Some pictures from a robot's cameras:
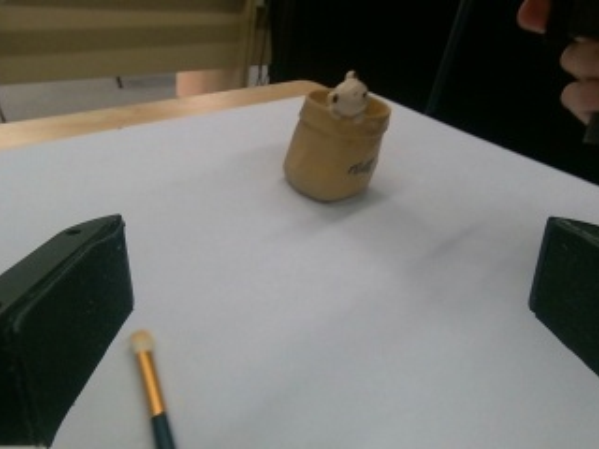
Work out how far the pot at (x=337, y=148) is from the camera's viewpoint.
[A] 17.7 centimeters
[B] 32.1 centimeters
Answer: [B]
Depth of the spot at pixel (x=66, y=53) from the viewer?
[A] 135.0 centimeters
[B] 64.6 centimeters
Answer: [A]
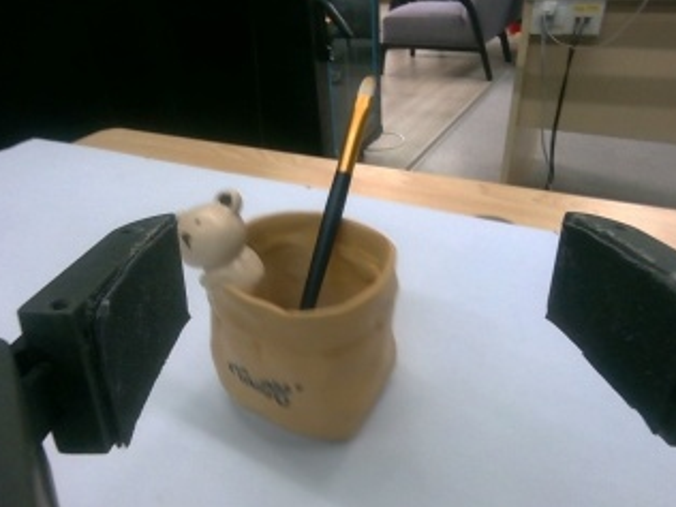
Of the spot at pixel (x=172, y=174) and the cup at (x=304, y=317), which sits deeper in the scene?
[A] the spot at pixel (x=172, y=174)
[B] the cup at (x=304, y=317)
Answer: [A]
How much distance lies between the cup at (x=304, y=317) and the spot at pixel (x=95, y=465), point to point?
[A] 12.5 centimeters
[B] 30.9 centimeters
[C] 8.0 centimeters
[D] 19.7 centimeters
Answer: [A]
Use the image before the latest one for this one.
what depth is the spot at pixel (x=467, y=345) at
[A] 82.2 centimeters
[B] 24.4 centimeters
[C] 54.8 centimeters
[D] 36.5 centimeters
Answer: [B]
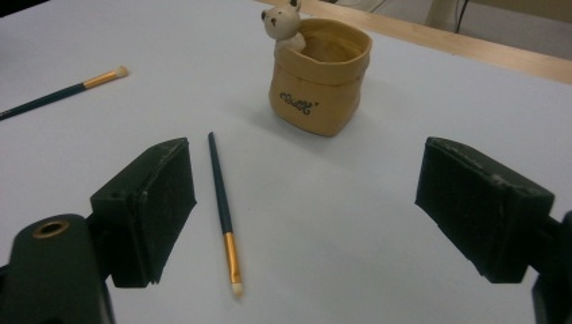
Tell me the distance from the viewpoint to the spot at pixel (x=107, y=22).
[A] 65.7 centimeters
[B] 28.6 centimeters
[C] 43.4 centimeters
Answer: [C]
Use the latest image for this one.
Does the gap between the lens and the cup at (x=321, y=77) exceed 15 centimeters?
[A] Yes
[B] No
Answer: [A]
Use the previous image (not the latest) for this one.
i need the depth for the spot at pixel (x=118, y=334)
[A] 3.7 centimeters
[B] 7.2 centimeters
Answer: [B]
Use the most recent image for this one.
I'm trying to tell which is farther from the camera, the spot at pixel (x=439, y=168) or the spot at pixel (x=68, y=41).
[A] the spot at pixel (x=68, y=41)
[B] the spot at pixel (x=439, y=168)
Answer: [A]
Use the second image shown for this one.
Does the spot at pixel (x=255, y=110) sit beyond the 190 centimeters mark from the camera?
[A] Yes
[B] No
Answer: [B]
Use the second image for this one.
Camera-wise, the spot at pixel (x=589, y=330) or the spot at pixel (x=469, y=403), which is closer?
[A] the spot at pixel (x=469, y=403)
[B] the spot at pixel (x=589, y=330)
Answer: [B]
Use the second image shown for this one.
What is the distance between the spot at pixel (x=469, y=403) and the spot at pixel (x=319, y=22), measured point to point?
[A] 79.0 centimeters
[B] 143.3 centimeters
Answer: [B]
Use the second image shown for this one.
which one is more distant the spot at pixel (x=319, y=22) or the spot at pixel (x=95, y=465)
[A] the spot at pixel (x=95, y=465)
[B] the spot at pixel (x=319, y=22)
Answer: [B]
